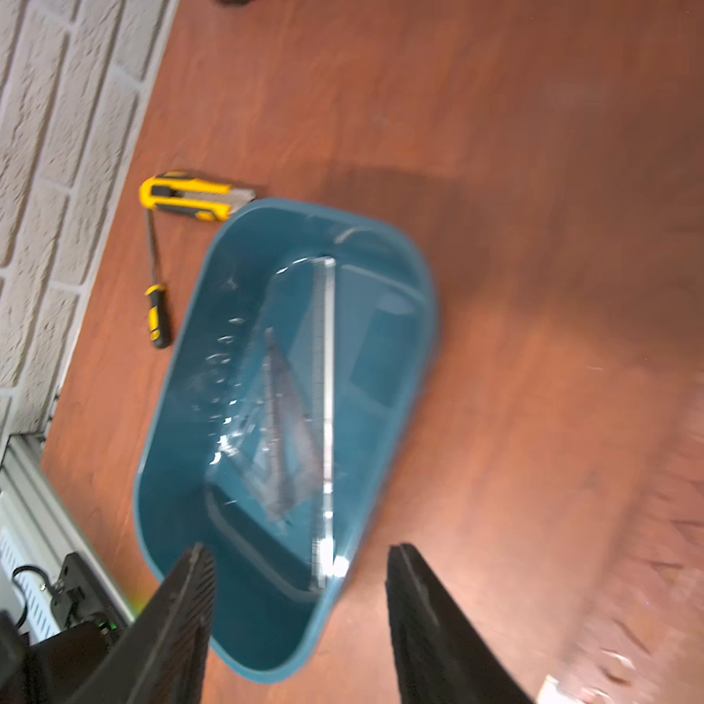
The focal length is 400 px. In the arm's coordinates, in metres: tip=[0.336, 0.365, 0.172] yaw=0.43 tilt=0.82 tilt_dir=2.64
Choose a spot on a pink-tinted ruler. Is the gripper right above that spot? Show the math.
Pink-tinted ruler: at (679, 538)
Spot straight below the gripper: (456, 482)
Error right in the image ≈ 0.094 m
Error up in the image ≈ -0.015 m
Image right, in the arm's axes = (cos(yaw), sin(yaw)) = (cos(0.43), sin(0.43)) = (0.909, 0.417)
Image up, in the arm's axes = (-sin(yaw), cos(yaw)) = (-0.417, 0.909)
Move = error right × image right + error up × image up = 0.094 × (0.909, 0.417) + (-0.015) × (-0.417, 0.909) = (0.092, 0.026) m
Target = tip + move = (0.336, 0.365) + (0.092, 0.026) = (0.428, 0.391) m
Length of the move = √(0.092² + 0.026²) = 0.096 m
Lined up (within 0.02 m)? 0.096 ≥ 0.02, so no
